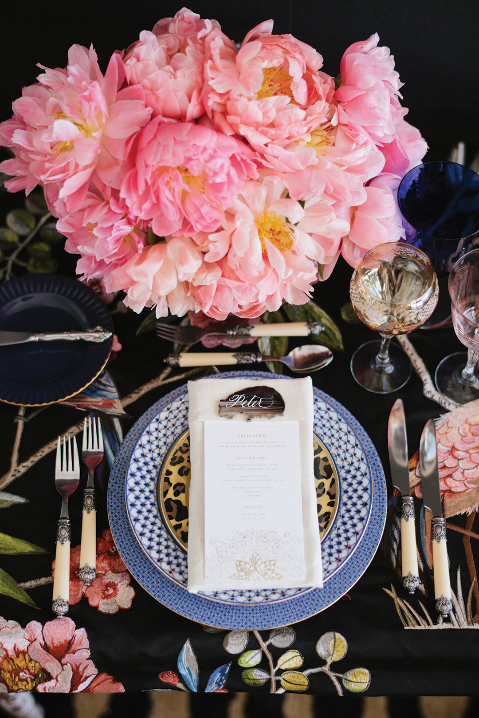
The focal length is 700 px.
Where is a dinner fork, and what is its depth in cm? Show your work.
Position in the image: (63, 524)
Endpoints: (59, 616), (69, 438)
Span in the image = √((69 - 59)² + (616 - 438)²) = 178 px
True span ≈ 20.3 cm
Distance = focal length · true span / span in the image = 700 · 20.3 / 178 = 79.8 cm
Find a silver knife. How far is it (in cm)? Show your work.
Position in the image: (437, 517)
Endpoints: (429, 419), (445, 614)
Span in the image = √((445 - 429)² + (614 - 419)²) = 196 px
True span ≈ 22.7 cm
Distance = focal length · true span / span in the image = 700 · 22.7 / 196 = 81.1 cm
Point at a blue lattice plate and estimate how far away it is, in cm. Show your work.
Position in the image: (171, 556)
Endpoints: (108, 515), (384, 520)
Span in the image = √((384 - 108)² + (520 - 515)²) = 276 px
True span ≈ 30.6 cm
Distance = focal length · true span / span in the image = 700 · 30.6 / 276 = 77.6 cm
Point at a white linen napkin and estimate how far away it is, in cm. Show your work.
Position in the image: (293, 413)
Endpoints: (248, 378), (254, 587)
Span in the image = √((254 - 248)² + (587 - 378)²) = 209 px
True span ≈ 24.2 cm
Distance = focal length · true span / span in the image = 700 · 24.2 / 209 = 81.1 cm
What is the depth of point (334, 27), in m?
1.027
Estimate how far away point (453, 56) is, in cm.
106.9
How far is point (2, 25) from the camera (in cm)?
105.5
